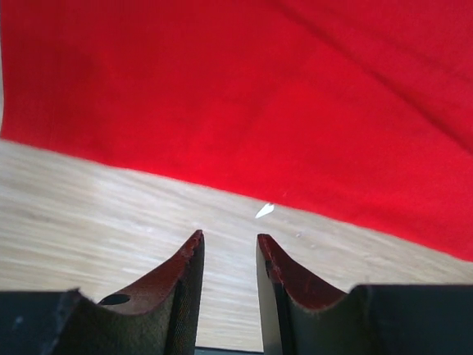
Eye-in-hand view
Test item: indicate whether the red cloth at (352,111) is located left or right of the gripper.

right

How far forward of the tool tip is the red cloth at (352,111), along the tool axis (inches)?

3.0 in

